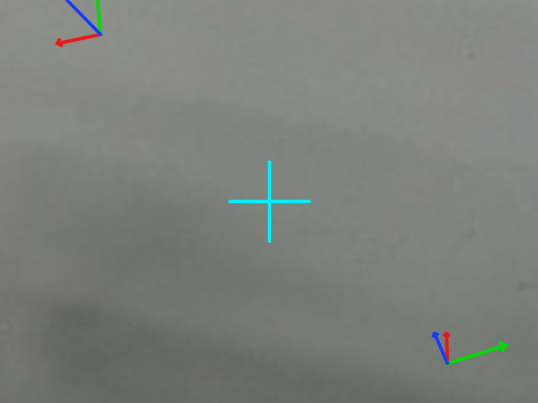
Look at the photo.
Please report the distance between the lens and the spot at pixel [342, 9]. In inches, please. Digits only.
5
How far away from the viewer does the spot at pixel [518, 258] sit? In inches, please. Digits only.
4
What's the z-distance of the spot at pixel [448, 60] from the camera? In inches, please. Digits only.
5
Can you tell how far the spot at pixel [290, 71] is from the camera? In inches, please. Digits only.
5
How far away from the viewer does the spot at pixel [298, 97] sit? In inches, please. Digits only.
5
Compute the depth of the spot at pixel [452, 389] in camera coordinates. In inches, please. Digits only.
4
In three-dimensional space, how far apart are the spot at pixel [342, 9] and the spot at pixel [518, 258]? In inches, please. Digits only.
2
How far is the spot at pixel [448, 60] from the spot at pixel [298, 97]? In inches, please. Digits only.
1
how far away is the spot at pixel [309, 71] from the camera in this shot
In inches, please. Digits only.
5
